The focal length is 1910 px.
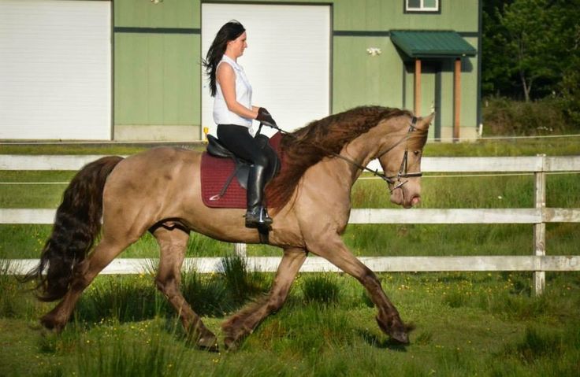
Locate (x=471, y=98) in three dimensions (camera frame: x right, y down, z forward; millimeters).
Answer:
(6728, -3328, 70862)

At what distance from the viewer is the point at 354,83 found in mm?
68402

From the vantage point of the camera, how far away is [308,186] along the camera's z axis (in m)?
15.9

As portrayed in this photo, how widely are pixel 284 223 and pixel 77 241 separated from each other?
1962 mm

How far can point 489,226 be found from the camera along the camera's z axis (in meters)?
26.8

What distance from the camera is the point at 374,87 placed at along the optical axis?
69.1 metres

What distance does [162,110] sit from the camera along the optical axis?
6654 cm

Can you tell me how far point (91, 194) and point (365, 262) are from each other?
188 inches

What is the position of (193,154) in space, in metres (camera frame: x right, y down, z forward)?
(-0.83, -0.29, 16.50)

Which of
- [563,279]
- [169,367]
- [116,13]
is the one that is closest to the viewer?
[169,367]

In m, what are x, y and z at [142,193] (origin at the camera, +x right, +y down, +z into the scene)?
(-1.23, 0.04, 15.98)

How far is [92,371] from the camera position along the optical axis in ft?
38.0

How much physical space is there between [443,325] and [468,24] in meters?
53.0

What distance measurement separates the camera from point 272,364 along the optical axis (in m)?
14.1

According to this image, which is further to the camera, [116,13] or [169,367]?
[116,13]

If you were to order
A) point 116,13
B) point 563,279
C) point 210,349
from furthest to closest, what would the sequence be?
point 116,13 → point 563,279 → point 210,349

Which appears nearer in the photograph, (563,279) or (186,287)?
(186,287)

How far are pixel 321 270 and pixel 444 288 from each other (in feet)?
5.32

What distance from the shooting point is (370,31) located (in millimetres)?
68582

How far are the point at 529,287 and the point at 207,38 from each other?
45265 mm

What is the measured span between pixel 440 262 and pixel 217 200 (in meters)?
5.40

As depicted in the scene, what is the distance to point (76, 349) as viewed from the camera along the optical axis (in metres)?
14.2

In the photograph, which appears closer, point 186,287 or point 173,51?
point 186,287
